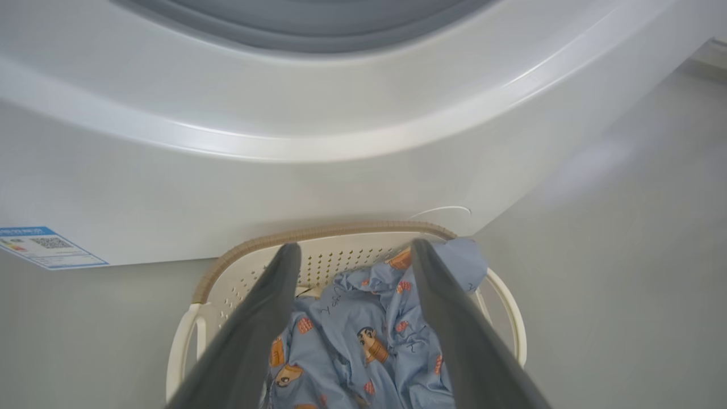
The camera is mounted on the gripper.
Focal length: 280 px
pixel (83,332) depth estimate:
29.4 cm.
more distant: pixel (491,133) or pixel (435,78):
Pixel (491,133).
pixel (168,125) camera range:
17.9 cm.
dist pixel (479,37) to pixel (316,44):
10.1 cm.
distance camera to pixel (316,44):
16.4 cm.
